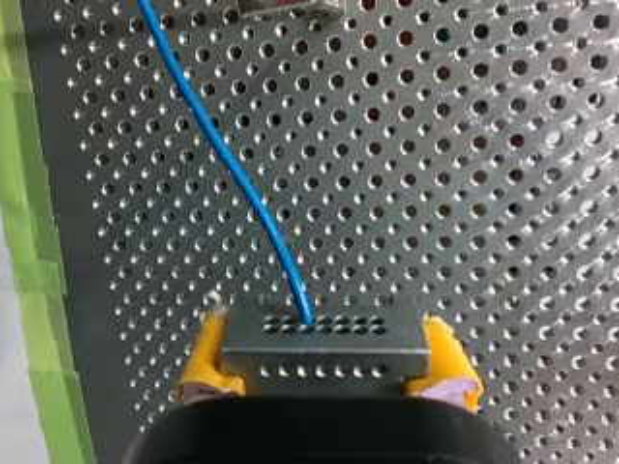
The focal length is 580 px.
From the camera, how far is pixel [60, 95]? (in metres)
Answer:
0.382 metres
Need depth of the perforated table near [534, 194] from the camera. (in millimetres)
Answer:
338 millimetres
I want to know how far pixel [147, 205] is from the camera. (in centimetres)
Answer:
39.3 centimetres
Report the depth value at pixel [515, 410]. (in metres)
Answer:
0.380 metres
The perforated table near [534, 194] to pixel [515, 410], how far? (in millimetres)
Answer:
146 millimetres
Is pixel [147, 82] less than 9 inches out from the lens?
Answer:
no
